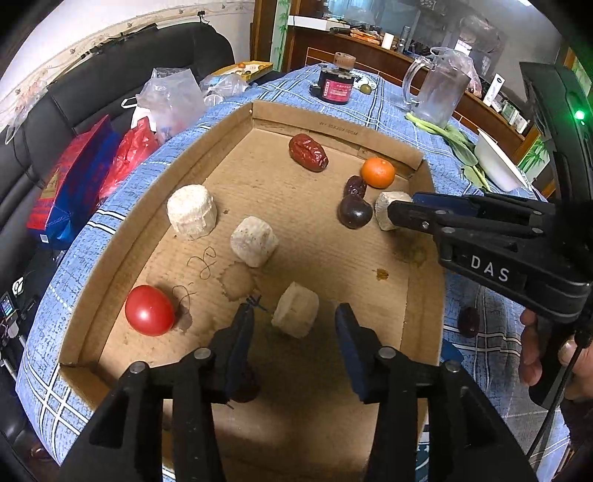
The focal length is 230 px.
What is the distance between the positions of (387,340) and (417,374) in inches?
2.98

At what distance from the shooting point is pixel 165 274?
139 millimetres

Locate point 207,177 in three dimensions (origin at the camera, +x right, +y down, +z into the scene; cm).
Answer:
(-8.0, -6.6, 19.1)

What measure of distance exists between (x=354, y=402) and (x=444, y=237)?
0.356ft

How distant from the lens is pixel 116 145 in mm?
414

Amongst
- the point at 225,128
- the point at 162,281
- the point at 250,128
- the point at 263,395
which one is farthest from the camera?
the point at 250,128

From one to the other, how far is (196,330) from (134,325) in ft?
0.130

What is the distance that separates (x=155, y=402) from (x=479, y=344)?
0.772ft

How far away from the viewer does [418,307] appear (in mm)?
140

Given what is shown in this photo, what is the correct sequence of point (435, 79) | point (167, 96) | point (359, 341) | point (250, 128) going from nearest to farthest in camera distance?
point (359, 341), point (250, 128), point (435, 79), point (167, 96)

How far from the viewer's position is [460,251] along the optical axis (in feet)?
0.268

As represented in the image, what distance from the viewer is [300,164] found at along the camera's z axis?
0.207 meters

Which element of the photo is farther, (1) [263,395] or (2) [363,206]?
(2) [363,206]

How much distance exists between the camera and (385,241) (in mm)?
179

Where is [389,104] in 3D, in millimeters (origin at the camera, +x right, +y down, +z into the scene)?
(188, -289, 360)

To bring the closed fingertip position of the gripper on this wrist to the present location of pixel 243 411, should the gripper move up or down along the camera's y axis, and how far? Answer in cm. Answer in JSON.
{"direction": "down", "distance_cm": 5.8}

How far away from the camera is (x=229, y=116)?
0.624 ft

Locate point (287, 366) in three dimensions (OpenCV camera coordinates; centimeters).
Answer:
(-0.5, 6.9, 12.1)

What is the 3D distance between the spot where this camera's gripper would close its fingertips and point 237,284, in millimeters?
41

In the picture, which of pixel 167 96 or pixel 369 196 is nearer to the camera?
pixel 369 196

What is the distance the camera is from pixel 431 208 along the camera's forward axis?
0.398 ft

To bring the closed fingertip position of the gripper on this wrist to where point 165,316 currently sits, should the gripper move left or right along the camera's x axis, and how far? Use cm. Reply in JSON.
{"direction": "left", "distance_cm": 7.2}

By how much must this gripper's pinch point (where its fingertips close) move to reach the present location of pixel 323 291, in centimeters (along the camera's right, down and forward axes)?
(1.9, -0.7, 1.8)

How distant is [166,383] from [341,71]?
40.9cm

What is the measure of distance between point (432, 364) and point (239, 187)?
0.193 m

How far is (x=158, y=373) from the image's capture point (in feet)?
0.211

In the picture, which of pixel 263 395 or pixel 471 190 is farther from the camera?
pixel 471 190
